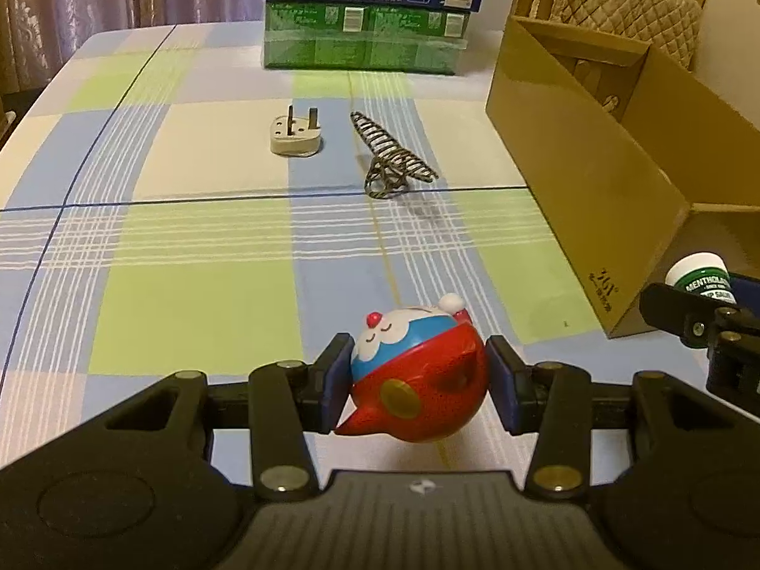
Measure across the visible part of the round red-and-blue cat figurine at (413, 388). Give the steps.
True size ~ 4.0 cm
Endpoints: (408, 441), (423, 307)
Size in the image = sqrt((423 - 408)**2 + (441 - 307)**2) = 135 px
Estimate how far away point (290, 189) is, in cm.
39.8
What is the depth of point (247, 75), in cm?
53.9
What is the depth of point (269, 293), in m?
0.314
